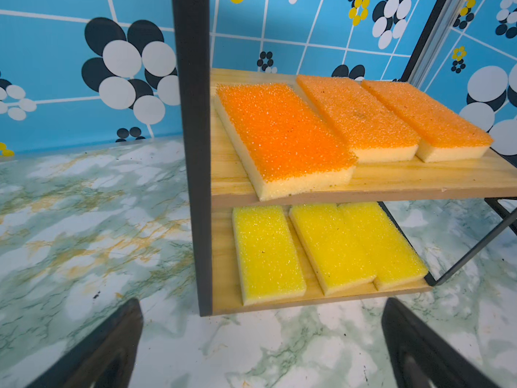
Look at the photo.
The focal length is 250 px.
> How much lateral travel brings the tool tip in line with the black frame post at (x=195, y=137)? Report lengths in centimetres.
3.0 centimetres left.
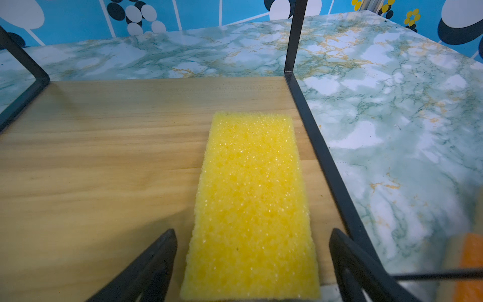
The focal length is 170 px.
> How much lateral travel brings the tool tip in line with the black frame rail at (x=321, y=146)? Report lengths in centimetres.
6.4 centimetres right.
